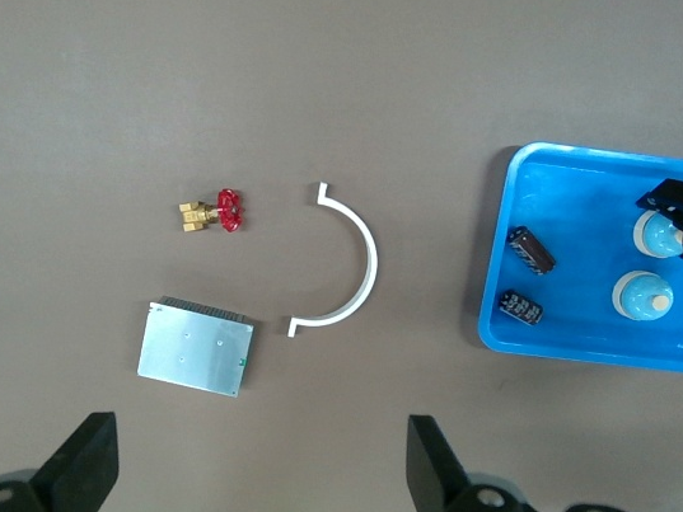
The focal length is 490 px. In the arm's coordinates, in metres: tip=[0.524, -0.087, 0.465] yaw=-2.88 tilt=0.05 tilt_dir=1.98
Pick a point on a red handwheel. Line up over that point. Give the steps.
Red handwheel: pixel (230, 211)
Going straight down, the gripper lands at: (282, 254)
Offset right in the picture ≈ -0.058 m
Offset up in the picture ≈ 0.057 m
Picture right, in the arm's axes = (cos(yaw), sin(yaw)) = (cos(-2.88), sin(-2.88)) = (-0.966, -0.259)
Picture up, in the arm's axes = (-sin(yaw), cos(yaw)) = (0.259, -0.966)
Move = offset right · picture right + offset up · picture up = -0.058 · (-0.966, -0.259) + 0.057 · (0.259, -0.966) = (0.071, -0.040) m
Target = tip + move = (0.524, -0.087) + (0.071, -0.040) = (0.595, -0.127) m
Distance to move = √(0.071² + (-0.040)²) = 0.081 m
Lined up to begin with (within 0.02 m)? 0.081 ≥ 0.02, so no
